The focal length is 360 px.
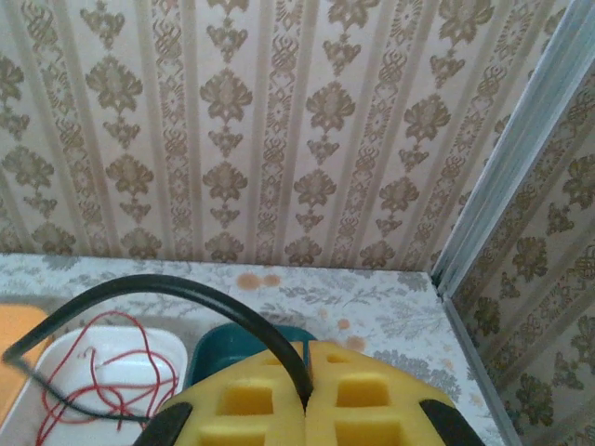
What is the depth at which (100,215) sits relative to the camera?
581 millimetres

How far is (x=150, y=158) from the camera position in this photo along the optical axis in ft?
1.731

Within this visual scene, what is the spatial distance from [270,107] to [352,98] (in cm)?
11.3

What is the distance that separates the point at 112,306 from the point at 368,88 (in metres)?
0.488

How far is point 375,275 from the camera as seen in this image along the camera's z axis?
672 millimetres

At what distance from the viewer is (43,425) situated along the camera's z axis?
0.403 meters

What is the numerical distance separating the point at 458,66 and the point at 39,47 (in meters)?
0.522

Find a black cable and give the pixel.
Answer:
(185, 288)

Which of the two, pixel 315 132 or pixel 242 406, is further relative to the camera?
pixel 315 132

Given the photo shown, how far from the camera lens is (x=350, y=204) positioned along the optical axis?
0.606 metres

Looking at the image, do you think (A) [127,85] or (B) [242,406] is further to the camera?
(A) [127,85]

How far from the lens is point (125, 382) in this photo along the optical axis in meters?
0.457

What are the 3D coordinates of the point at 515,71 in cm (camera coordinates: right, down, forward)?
(29.0, -20.4, 48.3)

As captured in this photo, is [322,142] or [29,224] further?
[29,224]

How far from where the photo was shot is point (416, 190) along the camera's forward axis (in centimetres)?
59.8

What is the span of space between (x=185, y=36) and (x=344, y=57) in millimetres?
196

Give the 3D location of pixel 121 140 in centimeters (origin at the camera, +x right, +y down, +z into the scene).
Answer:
(-25.1, -11.5, 50.7)

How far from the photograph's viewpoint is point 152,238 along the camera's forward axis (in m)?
0.619
